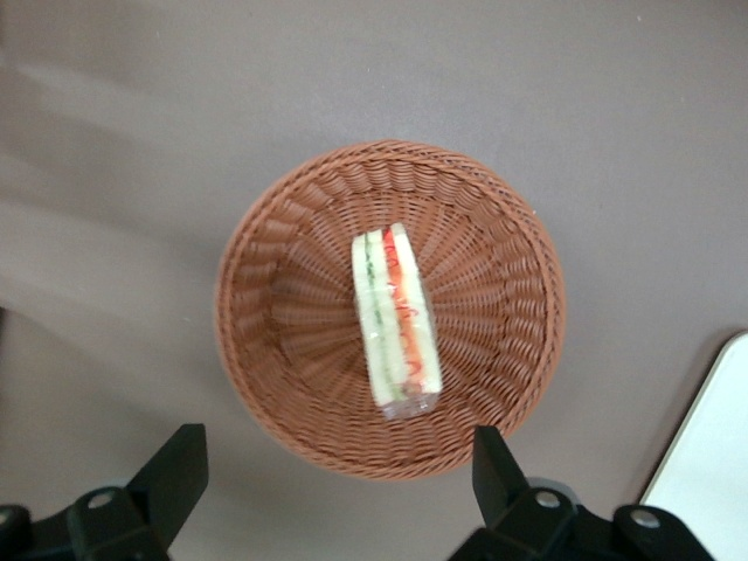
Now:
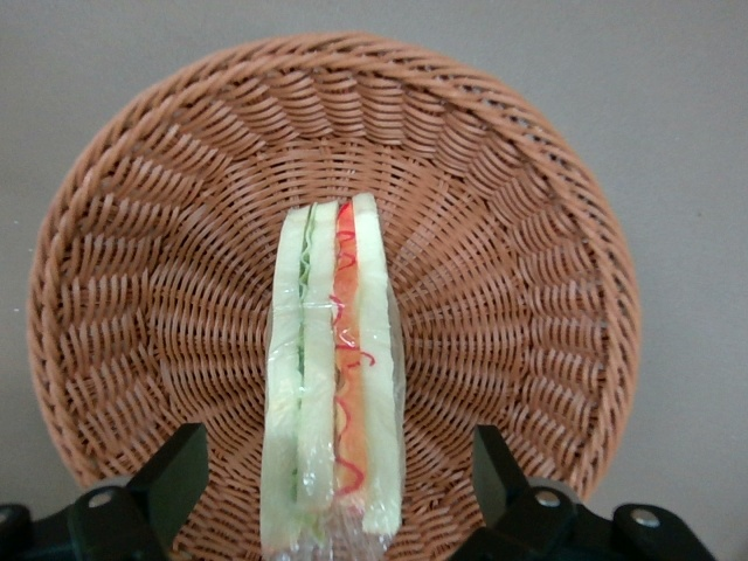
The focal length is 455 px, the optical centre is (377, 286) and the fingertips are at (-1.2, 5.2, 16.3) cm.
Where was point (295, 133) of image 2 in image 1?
[350, 192]
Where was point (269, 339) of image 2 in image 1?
[358, 310]
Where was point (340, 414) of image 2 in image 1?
[404, 340]
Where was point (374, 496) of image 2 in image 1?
[427, 374]
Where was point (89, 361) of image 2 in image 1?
[245, 341]
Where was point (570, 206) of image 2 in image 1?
[514, 218]
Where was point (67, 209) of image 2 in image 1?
[232, 254]
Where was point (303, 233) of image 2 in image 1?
[365, 250]
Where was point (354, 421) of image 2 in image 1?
[412, 342]
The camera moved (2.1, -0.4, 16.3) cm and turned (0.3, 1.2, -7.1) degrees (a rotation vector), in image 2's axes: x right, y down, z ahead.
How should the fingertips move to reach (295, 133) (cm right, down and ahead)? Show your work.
Match in image 1: (350, 192)
Lens distortion: small
Without the rotation = (350, 192) rotated by (-0.3, -1.2, 7.1) degrees = (352, 191)
Shift in y = 191 - 133 = 58 px
Pixels from centre = 191 - 286 = -95 px
Depth = (focal length · move down - pixels from centre · move ahead) / shift = (455 · (-0.4) - (-95) · 16.3) / 58 = (-182 - (-1548.5)) / 58 = 1366.5 / 58 = 23.6 cm
Right of the camera = (x - centre x) · depth / focal length = (295 - 377) · 23.6 / 455 = -4.3 cm
Down from the camera = (y - centre y) · depth / focal length = (133 - 286) · 23.6 / 455 = -7.9 cm
From the fingertips = (right, down, depth) - fingertips = (-4.3, -7.9, 23.6) - (-1.2, 5.2, 16.3) = (-3.1, -13.1, 7.3) cm
Would closing now pinch that exact spot? no
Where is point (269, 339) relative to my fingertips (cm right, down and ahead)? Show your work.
Match in image 1: (358, 310)
Lens distortion: small
Without the rotation = (358, 310) rotated by (-0.3, -1.2, 7.1) degrees = (345, 309)
Shift in x = 345 - 269 = 76 px
Pixels from centre = 345 - 377 = -32 px
Depth = (focal length · move right - pixels from centre · move ahead) / shift = (455 · 2.1 - (-32) · 16.3) / 76 = (955.5 - (-521.6)) / 76 = 1477.1 / 76 = 19.4 cm
Right of the camera = (x - centre x) · depth / focal length = (269 - 377) · 19.4 / 455 = -4.6 cm
Down from the camera = (y - centre y) · depth / focal length = (339 - 286) · 19.4 / 455 = 2.3 cm
From the fingertips = (right, down, depth) - fingertips = (-4.6, 2.3, 19.4) - (-1.2, 5.2, 16.3) = (-3.4, -2.9, 3.1) cm
Would closing now pinch that exact spot? no
